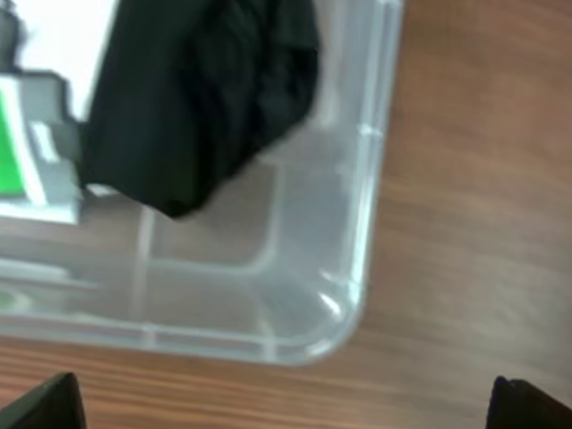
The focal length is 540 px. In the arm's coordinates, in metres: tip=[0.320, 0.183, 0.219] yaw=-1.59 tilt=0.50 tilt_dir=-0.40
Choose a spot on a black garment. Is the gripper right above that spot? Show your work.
Black garment: pixel (207, 83)
Where the gripper would land: (225, 275)
Error right in the image ≈ -0.015 m
Error up in the image ≈ 0.083 m
Image right, in the arm's axes = (cos(yaw), sin(yaw)) = (cos(-1.59), sin(-1.59)) = (-0.019, -1.000)
Image up, in the arm's axes = (-sin(yaw), cos(yaw)) = (1.000, -0.019)
Move = error right * image right + error up * image up = -0.015 * (-0.019, -1.000) + 0.083 * (1.000, -0.019) = (0.083, 0.013) m
Target = tip + move = (0.320, 0.183) + (0.083, 0.013) = (0.403, 0.196) m
Length of the move = sqrt(0.083^2 + 0.013^2) = 0.084 m
Lined up (within 0.02 m)? 0.084 >= 0.02, so no
